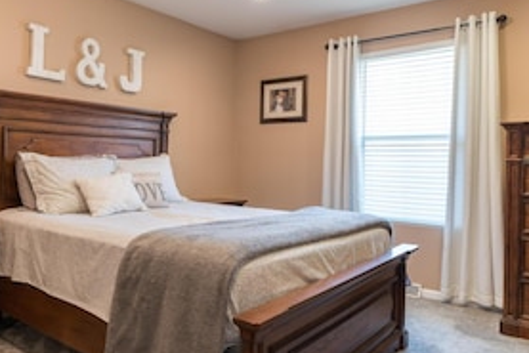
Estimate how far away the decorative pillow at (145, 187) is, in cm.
342.9
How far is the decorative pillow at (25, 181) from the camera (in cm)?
306.6
